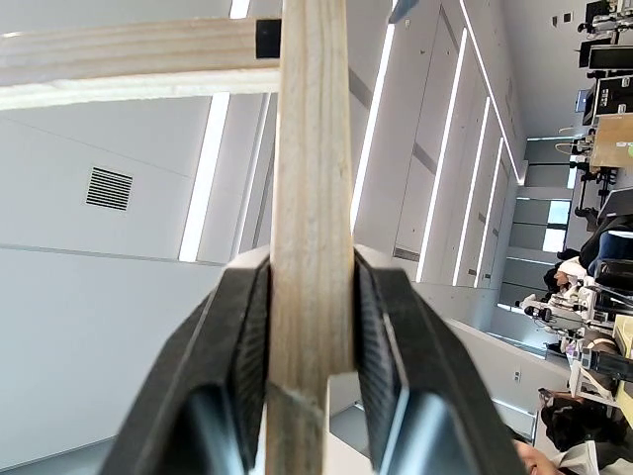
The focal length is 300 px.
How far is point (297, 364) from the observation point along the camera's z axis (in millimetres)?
75

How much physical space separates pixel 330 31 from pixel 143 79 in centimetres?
7.7

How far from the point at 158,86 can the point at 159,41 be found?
0.060 feet

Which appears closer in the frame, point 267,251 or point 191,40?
point 267,251

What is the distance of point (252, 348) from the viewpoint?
65mm

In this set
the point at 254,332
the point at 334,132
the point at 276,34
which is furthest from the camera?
the point at 276,34

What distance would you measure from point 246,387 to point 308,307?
2.4cm

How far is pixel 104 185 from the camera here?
131.3 cm

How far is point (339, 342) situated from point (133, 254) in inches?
63.66

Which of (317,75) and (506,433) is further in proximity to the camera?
(317,75)

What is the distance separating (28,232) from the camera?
3.766ft

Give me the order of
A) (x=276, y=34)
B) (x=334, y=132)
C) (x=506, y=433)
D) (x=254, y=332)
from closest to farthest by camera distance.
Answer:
1. (x=506, y=433)
2. (x=254, y=332)
3. (x=334, y=132)
4. (x=276, y=34)

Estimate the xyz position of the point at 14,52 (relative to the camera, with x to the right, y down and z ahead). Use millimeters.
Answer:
(-126, -80, 120)

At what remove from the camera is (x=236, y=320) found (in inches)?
2.42

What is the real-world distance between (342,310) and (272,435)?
0.034 m

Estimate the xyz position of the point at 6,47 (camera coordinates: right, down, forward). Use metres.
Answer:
(-0.131, -0.084, 0.121)

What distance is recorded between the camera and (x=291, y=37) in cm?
9.6

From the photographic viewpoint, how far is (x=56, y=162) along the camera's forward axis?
3.879ft

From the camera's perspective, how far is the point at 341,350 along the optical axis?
74 millimetres

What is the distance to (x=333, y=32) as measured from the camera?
0.096 meters

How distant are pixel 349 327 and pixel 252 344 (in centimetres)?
2.4

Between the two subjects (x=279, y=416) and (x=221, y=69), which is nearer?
(x=279, y=416)

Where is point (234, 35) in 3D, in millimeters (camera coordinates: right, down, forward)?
(-32, -83, 119)
